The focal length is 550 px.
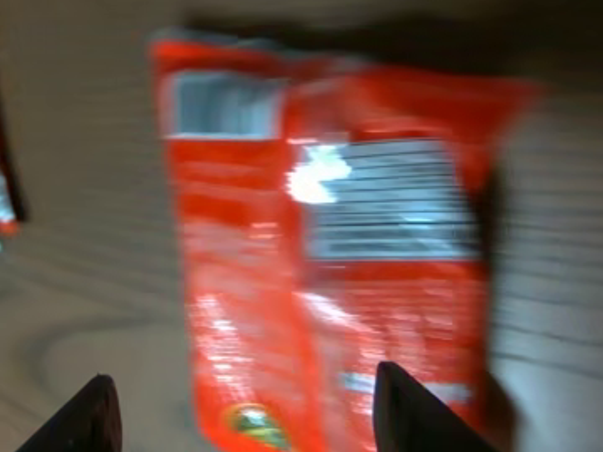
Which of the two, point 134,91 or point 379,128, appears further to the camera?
point 134,91

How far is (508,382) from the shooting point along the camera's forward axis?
0.577ft

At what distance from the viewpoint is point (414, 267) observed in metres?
0.143

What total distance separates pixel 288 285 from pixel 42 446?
3.71 inches

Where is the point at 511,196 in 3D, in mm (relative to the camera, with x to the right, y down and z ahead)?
(58, -8, 160)

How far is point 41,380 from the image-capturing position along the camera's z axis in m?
0.267

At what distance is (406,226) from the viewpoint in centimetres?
14.2

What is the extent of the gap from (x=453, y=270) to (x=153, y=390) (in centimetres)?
15.4

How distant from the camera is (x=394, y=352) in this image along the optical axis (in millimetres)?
149

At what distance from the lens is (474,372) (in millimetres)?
151

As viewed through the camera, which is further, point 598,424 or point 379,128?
point 598,424

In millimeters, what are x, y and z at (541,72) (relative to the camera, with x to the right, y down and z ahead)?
(62, -40, 149)

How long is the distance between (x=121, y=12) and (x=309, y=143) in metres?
0.098

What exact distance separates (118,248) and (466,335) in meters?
0.142

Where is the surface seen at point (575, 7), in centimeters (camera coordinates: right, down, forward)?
(6.7, -5.4, 14.2)

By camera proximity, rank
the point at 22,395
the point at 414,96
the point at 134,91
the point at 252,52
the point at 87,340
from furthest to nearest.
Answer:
the point at 22,395 → the point at 87,340 → the point at 134,91 → the point at 252,52 → the point at 414,96

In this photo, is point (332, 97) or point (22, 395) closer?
point (332, 97)

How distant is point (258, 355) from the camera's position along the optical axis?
0.170m

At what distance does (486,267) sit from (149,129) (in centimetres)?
12.5

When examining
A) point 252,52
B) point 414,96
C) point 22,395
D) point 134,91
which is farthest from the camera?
point 22,395

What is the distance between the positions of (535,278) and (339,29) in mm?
92

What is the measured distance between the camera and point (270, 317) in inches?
6.36

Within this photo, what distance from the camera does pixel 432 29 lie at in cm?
15.5
